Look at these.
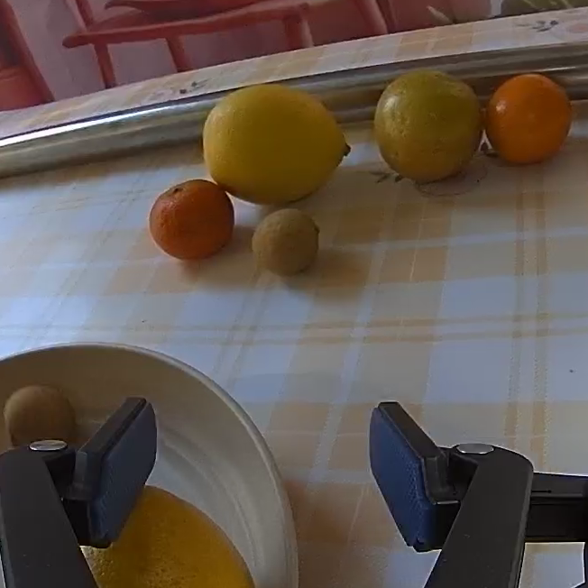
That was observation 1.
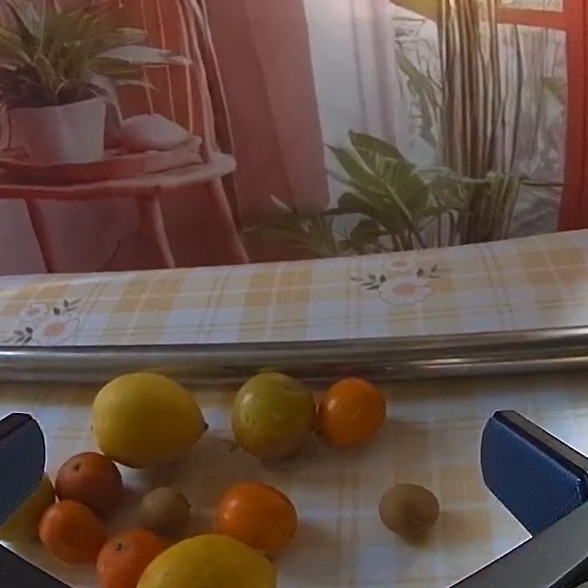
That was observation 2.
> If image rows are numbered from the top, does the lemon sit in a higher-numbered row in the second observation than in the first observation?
yes
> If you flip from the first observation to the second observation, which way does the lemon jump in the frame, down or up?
down
